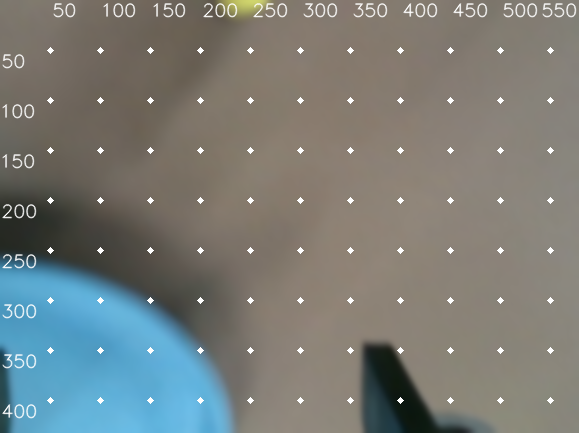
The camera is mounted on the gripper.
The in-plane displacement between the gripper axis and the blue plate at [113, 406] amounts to 3.6 centimetres to the left and 6.0 centimetres down.
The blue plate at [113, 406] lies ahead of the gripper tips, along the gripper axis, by 8.0 centimetres.
